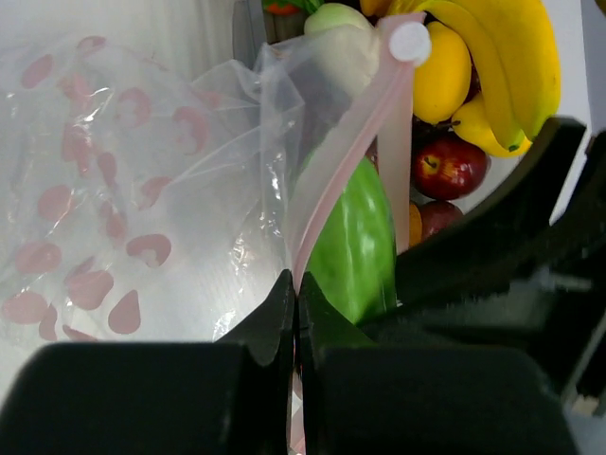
Work out how far the surface at column 559, row 72 is from the camera's viewpoint.
A) 574 millimetres
B) 2371 millimetres
C) 1166 millimetres
D) 282 millimetres
D
Which is at a greater distance from the camera, the surface at column 20, row 314 or the surface at column 204, row 320?
A) the surface at column 20, row 314
B) the surface at column 204, row 320
B
what is distance of the surface at column 482, row 83 to the camera
A) 555 millimetres
B) 337 millimetres
B
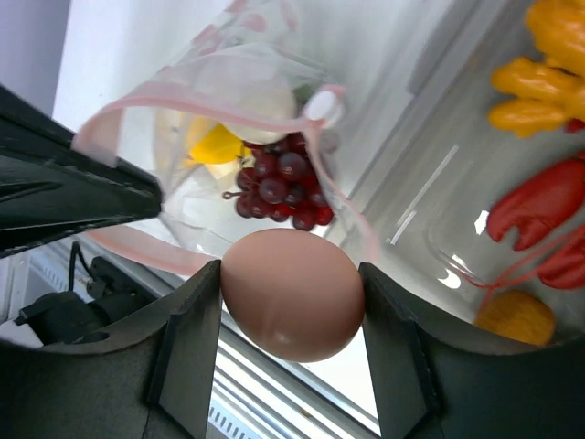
Work out how far the surface at column 230, row 278 is from the camera's viewpoint.
A) 207 millimetres
B) 126 millimetres
B
Which is at a greater distance from the camera, the surface at column 404, row 98 or the surface at column 157, row 281?
A) the surface at column 157, row 281
B) the surface at column 404, row 98
A
what is distance of the surface at column 125, row 86 to the camera
A) 327 millimetres
B) 476 millimetres
B
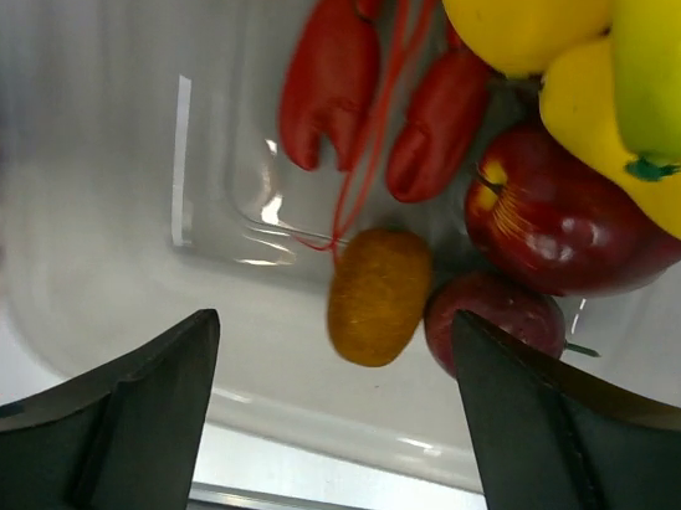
Work out how far the surface at column 127, row 313 is from the camera's viewpoint.
A) 312 millimetres
B) 1076 millimetres
C) 580 millimetres
D) 168 millimetres
A
Which is at a greater distance from the camera, the surface at column 680, row 396 or the surface at column 502, row 262?
A) the surface at column 502, row 262
B) the surface at column 680, row 396
B
what is distance of the surface at column 30, row 41 to the camera
A) 920 millimetres
B) 500 millimetres
C) 272 millimetres
C
